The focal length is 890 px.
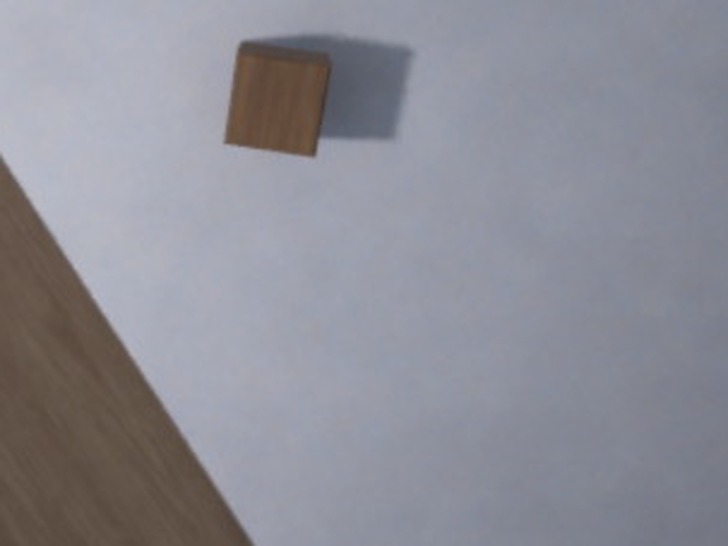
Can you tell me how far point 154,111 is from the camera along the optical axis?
0.417 meters

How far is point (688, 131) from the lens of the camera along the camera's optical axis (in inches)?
17.38

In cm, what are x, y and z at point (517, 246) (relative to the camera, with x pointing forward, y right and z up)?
(45.6, 7.3, 1.3)

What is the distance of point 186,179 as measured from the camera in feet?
1.411

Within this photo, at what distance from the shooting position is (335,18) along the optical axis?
409 mm

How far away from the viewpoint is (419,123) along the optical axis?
43.0cm

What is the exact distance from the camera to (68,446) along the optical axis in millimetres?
1421

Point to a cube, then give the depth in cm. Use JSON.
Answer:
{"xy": [277, 99], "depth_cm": 38.0}

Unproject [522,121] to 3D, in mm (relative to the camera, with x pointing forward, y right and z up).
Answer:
(433, 73, 71)

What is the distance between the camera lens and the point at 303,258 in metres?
0.450

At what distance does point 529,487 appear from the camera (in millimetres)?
506
